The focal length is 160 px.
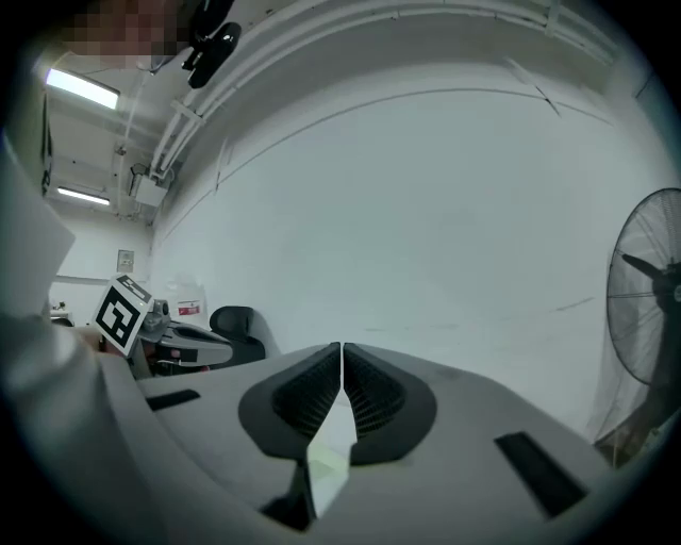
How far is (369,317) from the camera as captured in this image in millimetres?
564

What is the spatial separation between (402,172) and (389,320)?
0.561 metres

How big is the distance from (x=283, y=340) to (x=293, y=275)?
0.322m

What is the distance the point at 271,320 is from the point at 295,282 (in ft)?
0.824

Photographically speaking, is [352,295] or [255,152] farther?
[255,152]

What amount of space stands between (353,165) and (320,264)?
0.456m

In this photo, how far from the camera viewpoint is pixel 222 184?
109.2cm

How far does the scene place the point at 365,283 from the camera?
582 mm

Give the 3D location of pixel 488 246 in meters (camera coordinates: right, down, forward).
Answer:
(0.490, -0.070, 0.425)

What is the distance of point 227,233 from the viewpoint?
0.973 meters

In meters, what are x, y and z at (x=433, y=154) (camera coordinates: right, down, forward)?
(0.363, -0.445, 0.510)

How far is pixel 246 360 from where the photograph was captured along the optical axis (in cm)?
65.7

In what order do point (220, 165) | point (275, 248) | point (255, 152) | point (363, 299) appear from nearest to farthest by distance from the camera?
point (363, 299) < point (275, 248) < point (255, 152) < point (220, 165)

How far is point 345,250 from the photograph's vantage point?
2.039 ft

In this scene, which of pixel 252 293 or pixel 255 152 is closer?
pixel 252 293

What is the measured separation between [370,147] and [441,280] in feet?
2.039

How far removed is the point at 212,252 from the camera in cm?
104.5

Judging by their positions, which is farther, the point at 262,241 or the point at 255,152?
the point at 255,152

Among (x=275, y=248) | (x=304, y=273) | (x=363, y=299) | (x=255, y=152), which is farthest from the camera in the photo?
(x=255, y=152)

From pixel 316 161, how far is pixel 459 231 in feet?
2.327

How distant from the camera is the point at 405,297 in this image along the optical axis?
0.522m

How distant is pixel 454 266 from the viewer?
46.7 centimetres

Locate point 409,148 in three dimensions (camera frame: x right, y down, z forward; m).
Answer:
(0.277, -0.490, 0.547)
